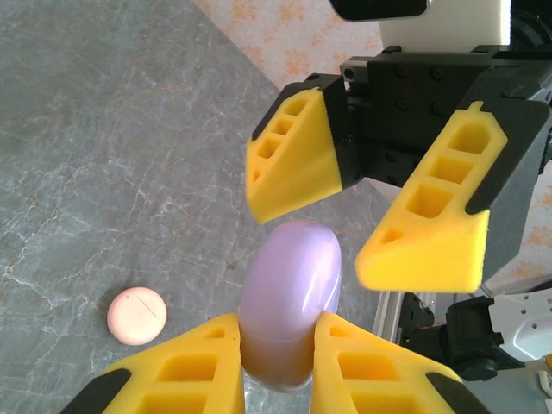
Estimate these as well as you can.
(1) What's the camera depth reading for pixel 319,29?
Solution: 59.1 cm
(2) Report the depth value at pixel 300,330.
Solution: 8.0 cm
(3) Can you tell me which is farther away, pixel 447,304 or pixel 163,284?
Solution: pixel 447,304
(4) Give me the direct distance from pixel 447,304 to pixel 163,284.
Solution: 55.5 cm
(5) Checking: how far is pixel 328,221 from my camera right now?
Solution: 53.9 cm
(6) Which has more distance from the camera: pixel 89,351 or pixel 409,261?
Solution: pixel 89,351
